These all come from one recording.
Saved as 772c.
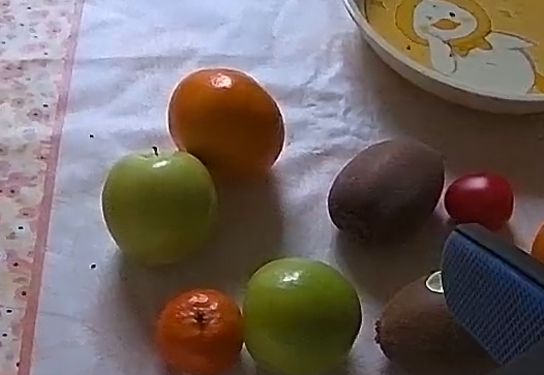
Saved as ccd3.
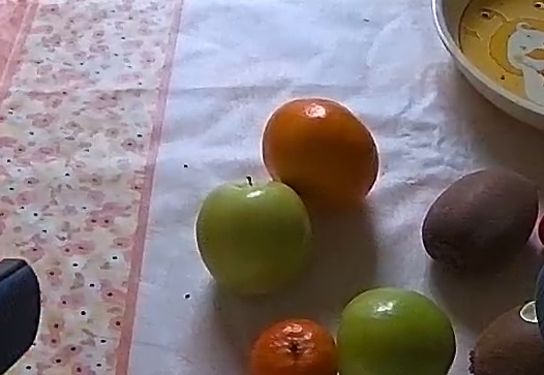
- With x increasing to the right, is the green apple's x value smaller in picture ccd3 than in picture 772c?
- no
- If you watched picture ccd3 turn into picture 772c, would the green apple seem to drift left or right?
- left
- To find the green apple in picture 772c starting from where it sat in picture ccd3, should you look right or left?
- left
